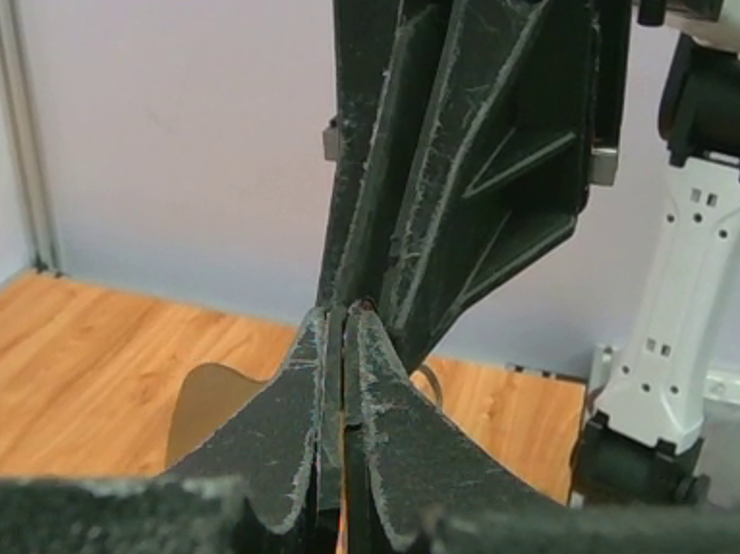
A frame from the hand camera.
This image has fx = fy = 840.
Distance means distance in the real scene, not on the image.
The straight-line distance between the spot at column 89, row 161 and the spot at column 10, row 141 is 4.0 inches.
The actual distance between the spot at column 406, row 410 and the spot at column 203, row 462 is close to 1.0 inches.
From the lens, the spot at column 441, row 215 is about 6.2 inches away.
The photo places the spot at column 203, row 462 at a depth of 3.3 inches.
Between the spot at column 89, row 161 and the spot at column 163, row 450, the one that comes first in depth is the spot at column 163, row 450.
